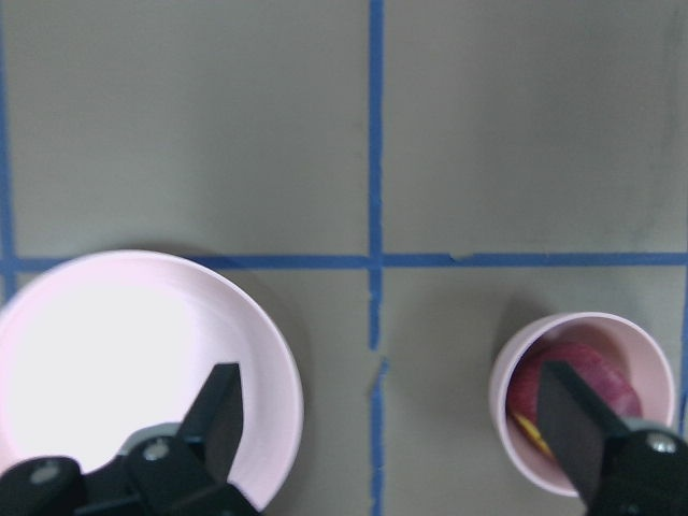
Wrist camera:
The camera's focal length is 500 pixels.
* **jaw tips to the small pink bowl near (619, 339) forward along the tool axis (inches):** 7
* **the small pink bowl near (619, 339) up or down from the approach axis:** down
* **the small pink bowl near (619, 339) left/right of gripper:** right
